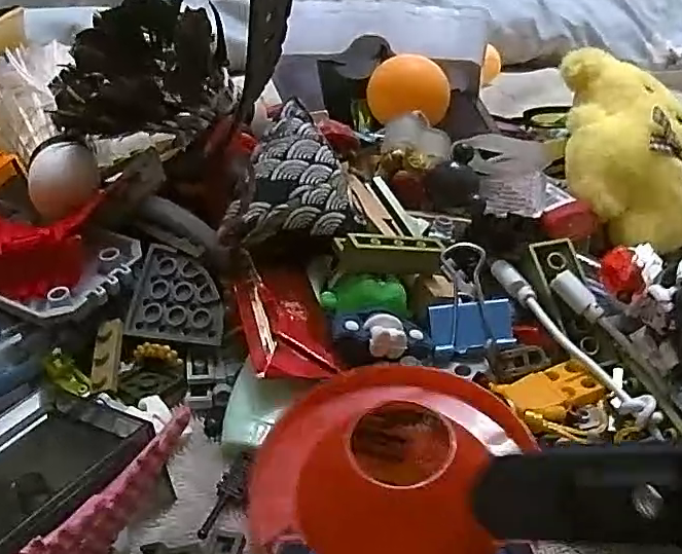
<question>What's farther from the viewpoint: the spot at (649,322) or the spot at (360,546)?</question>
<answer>spot at (649,322)</answer>
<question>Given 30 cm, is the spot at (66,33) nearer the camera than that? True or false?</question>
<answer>False</answer>
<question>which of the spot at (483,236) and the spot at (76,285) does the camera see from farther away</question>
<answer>spot at (483,236)</answer>
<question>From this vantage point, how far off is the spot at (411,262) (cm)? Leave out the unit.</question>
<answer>19.3</answer>
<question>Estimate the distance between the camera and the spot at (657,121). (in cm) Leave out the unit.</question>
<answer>21.9</answer>
